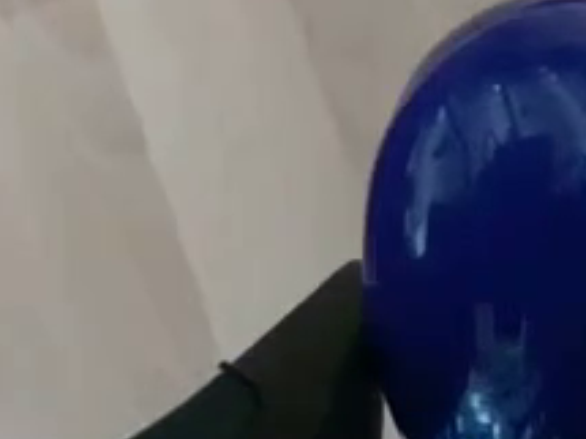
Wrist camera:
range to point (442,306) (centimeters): 8
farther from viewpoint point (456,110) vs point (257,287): point (257,287)
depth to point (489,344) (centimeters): 8
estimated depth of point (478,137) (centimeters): 8
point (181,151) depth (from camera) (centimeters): 21
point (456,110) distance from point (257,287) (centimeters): 14
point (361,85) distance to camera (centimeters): 19
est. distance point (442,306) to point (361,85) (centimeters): 12
